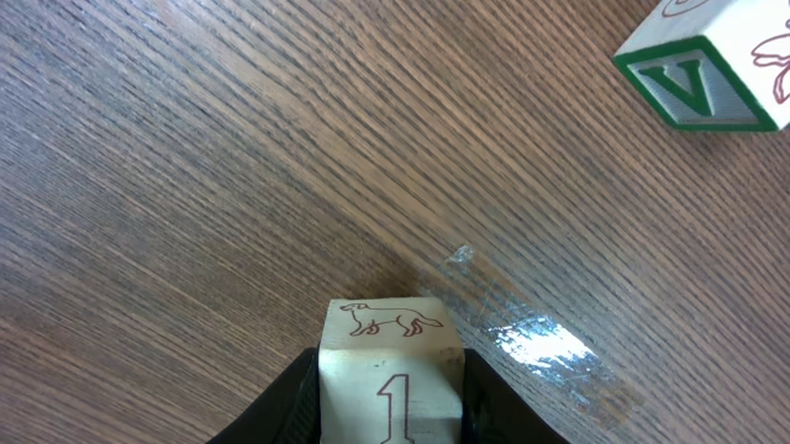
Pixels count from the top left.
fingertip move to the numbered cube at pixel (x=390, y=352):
right by 0.0 cm; up by 1.1 cm; back by 0.7 cm
